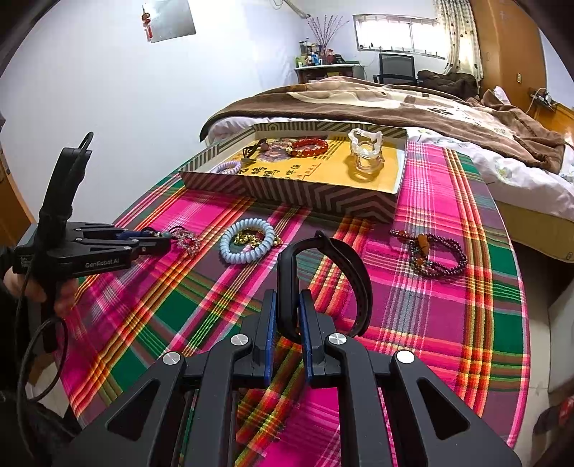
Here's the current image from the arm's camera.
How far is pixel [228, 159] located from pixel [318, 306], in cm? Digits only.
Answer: 34.3
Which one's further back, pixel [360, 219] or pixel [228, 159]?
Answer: pixel [228, 159]
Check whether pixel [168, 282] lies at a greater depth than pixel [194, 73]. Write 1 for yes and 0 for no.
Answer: 0
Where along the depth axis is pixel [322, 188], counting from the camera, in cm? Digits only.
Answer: 20.9
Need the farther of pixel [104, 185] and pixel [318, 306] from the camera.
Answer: pixel [104, 185]
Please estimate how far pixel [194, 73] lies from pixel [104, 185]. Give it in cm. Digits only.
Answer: 102.5
